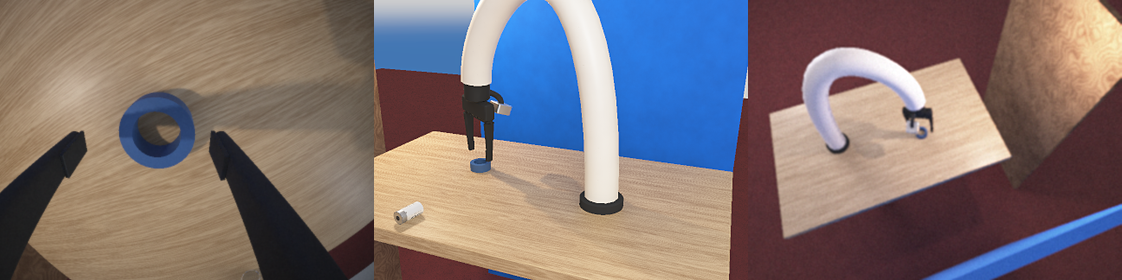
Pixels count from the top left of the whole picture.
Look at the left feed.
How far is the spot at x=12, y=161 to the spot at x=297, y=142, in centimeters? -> 28.6 cm
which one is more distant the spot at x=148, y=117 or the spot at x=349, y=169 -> the spot at x=349, y=169
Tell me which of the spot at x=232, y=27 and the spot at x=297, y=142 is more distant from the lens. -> the spot at x=297, y=142
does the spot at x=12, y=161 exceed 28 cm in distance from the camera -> no
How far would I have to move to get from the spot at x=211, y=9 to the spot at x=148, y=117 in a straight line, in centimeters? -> 8.9 cm
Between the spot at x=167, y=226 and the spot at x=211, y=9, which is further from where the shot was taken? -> the spot at x=167, y=226
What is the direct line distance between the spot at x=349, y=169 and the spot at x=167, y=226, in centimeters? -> 21.1 cm
